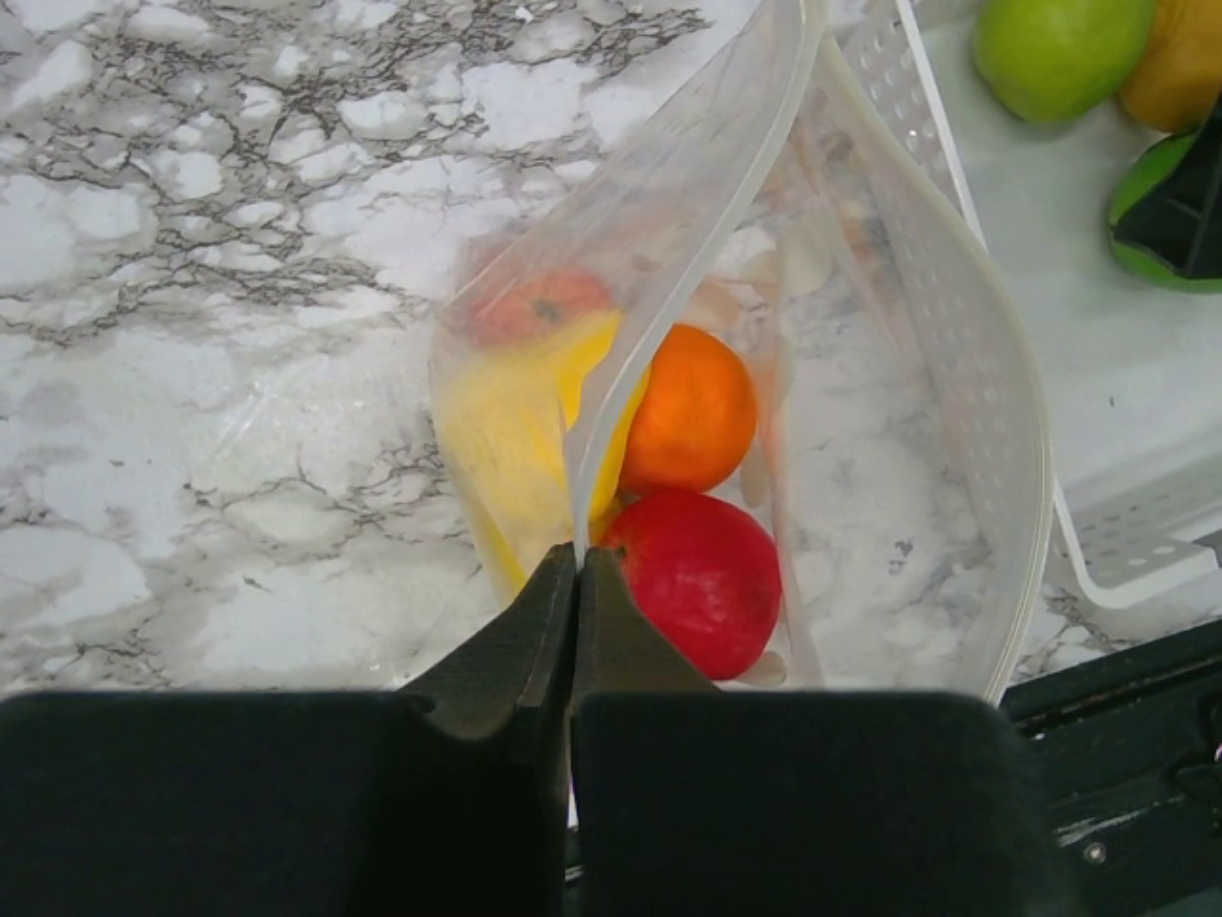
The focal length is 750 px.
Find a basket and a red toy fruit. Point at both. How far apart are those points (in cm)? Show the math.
Basket: pixel (1127, 352), depth ≈ 40.3 cm
Red toy fruit: pixel (701, 572), depth ≈ 28.0 cm
Gap across the image ≈ 26.6 cm
Depth gap = 40.3 - 28.0 = 12.3 cm
Distance = √(gap across the image² + depth gap²) = √(26.6² + 12.3²) = 29.3 cm
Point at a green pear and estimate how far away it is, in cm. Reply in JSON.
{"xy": [1054, 58], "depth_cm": 32.8}
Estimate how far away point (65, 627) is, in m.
0.352
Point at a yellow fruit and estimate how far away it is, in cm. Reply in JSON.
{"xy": [1173, 86], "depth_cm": 34.9}
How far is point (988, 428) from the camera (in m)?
0.354
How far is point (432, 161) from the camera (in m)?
0.358
